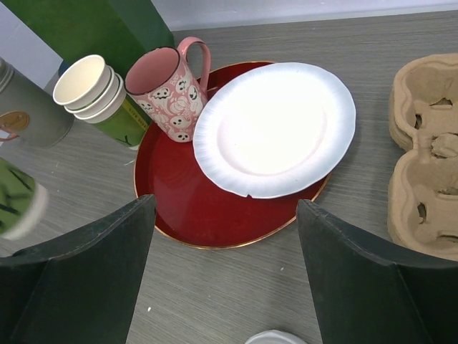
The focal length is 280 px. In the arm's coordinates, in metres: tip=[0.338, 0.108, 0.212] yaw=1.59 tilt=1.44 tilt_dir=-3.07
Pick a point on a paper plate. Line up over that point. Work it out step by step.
Paper plate: pixel (275, 129)
Spot straight below the gripper: (289, 277)
Offset right in the image ≈ 0.007 m (as if seen from straight overhead; perspective puts the point's pixel left of the landing spot)
Offset up in the image ≈ 0.185 m
Image right, in the arm's axes = (cos(yaw), sin(yaw)) = (cos(1.59), sin(1.59)) = (-0.019, 1.000)
Image up, in the arm's axes = (-sin(yaw), cos(yaw)) = (-1.000, -0.019)
Move = offset right · image right + offset up · image up = 0.007 · (-0.019, 1.000) + 0.185 · (-1.000, -0.019) = (-0.185, 0.003) m
Goal = tip + move = (0.338, 0.108) + (-0.185, 0.003) = (0.153, 0.111) m
Distance to move = √((-0.185)² + 0.003²) = 0.185 m
Lined up before the move (within 0.02 m)? 0.185 ≥ 0.02, so no
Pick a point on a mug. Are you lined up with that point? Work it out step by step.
Mug: pixel (161, 82)
Spot straight below the gripper: (289, 277)
Offset right in the image ≈ -0.127 m
Offset up in the image ≈ 0.237 m
Image right, in the arm's axes = (cos(yaw), sin(yaw)) = (cos(1.59), sin(1.59)) = (-0.019, 1.000)
Image up, in the arm's axes = (-sin(yaw), cos(yaw)) = (-1.000, -0.019)
Move = offset right · image right + offset up · image up = -0.127 · (-0.019, 1.000) + 0.237 · (-1.000, -0.019) = (-0.235, -0.132) m
Goal = tip + move = (0.338, 0.108) + (-0.235, -0.132) = (0.103, -0.024) m
Distance to move = √((-0.235)² + (-0.132)²) = 0.270 m
Lined up (within 0.02 m)? 0.270 ≥ 0.02, so no
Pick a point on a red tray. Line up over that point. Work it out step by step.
Red tray: pixel (201, 215)
Spot straight below the gripper: (289, 277)
Offset right in the image ≈ -0.107 m
Offset up in the image ≈ 0.085 m
Image right, in the arm's axes = (cos(yaw), sin(yaw)) = (cos(1.59), sin(1.59)) = (-0.019, 1.000)
Image up, in the arm's axes = (-sin(yaw), cos(yaw)) = (-1.000, -0.019)
Move = offset right · image right + offset up · image up = -0.107 · (-0.019, 1.000) + 0.085 · (-1.000, -0.019) = (-0.083, -0.109) m
Goal = tip + move = (0.338, 0.108) + (-0.083, -0.109) = (0.255, -0.001) m
Distance to move = √((-0.083)² + (-0.109)²) = 0.137 m
Lined up before the move (within 0.02 m)? 0.137 ≥ 0.02, so no
